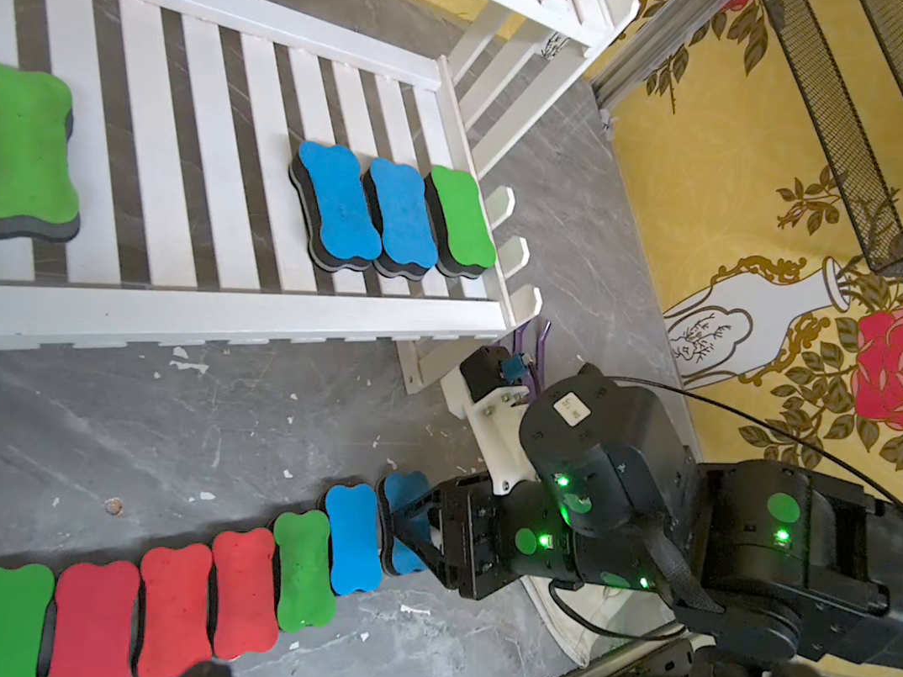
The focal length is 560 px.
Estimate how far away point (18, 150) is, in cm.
23.4
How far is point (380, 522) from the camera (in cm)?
43.9
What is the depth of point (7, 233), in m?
0.235
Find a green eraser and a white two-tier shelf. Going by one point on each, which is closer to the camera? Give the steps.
Green eraser: pixel (20, 145), depth ≈ 23.5 cm
White two-tier shelf: pixel (240, 314), depth ≈ 28.1 cm
Compare the depths: 23.5 < 28.1
Answer: green eraser
